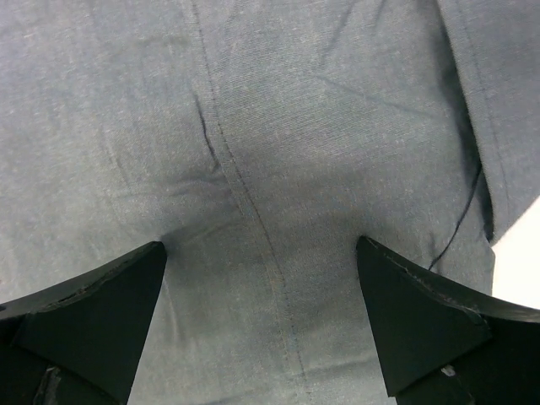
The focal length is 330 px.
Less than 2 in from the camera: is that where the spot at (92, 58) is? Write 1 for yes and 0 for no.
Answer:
0
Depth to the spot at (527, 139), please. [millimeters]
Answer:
133 mm
